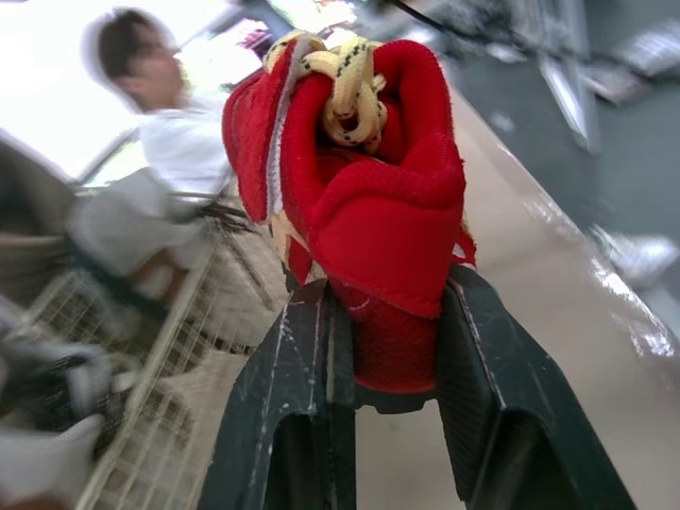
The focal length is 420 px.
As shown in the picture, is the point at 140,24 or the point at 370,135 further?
the point at 140,24

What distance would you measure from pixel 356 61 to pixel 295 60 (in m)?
0.012

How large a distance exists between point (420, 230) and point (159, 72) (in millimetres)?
1084

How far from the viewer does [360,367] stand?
84 mm

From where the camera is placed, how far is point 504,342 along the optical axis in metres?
0.065

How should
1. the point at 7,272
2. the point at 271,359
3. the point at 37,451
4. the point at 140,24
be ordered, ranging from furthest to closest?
the point at 140,24, the point at 7,272, the point at 37,451, the point at 271,359

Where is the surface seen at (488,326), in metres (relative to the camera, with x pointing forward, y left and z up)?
(0.068, -0.023, -0.012)

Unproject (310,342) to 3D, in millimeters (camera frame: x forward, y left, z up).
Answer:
(67, 5, -14)

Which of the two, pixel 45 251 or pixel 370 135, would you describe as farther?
pixel 45 251

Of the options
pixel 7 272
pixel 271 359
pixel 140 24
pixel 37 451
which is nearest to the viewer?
pixel 271 359

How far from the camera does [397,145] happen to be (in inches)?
3.49

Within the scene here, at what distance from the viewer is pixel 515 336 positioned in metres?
0.067

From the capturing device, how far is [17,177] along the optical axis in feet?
0.822

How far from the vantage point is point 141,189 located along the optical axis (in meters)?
0.247

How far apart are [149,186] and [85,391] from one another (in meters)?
0.122

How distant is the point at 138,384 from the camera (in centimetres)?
20.1

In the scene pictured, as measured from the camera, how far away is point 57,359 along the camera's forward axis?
0.584 ft

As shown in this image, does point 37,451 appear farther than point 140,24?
No

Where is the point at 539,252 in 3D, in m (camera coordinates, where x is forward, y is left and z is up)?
(0.345, -0.160, 0.000)

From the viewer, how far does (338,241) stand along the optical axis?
70 millimetres

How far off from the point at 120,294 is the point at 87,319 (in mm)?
31

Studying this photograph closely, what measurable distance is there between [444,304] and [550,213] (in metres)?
0.342

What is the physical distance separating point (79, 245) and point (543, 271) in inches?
12.80
